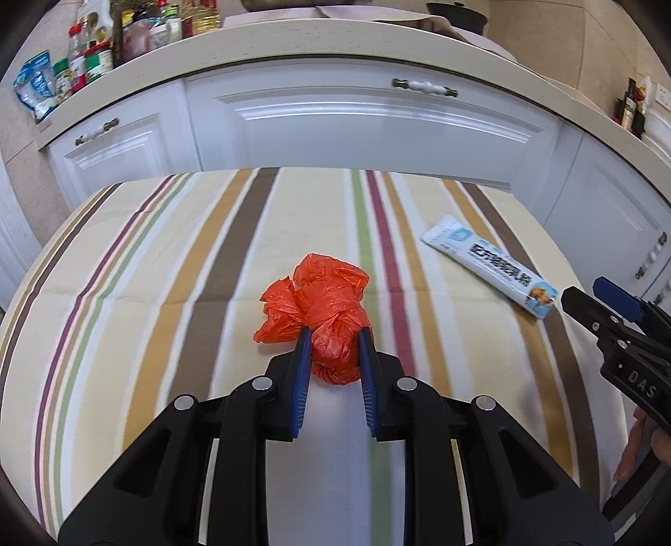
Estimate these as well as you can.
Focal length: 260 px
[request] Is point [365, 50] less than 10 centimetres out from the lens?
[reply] No
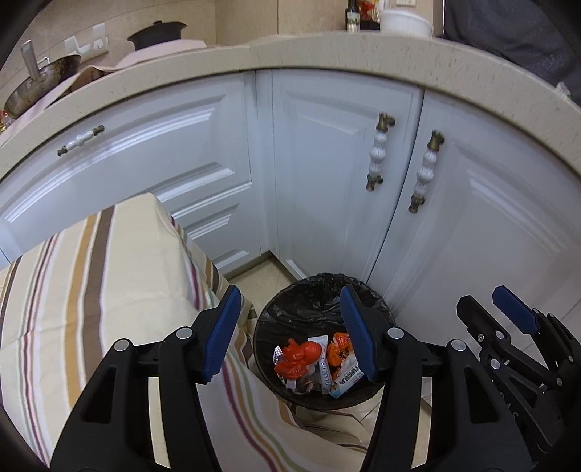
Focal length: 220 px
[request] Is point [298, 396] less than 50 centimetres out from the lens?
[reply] Yes
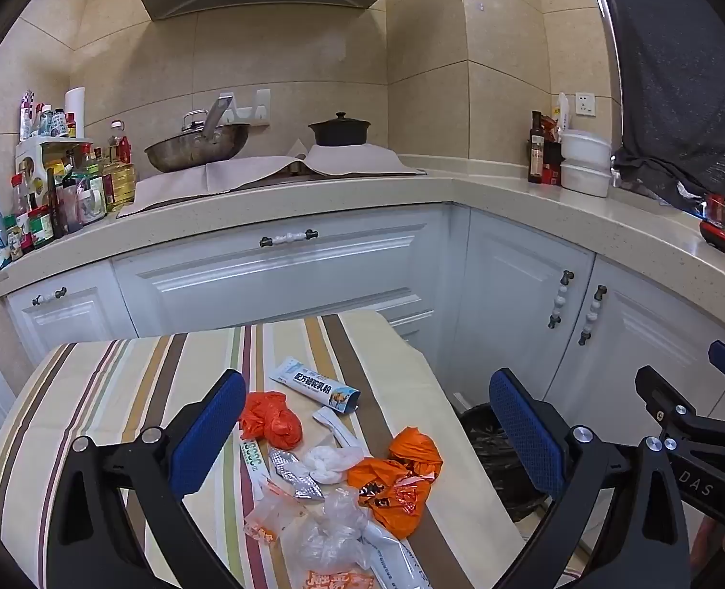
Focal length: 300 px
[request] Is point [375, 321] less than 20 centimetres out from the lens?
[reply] No
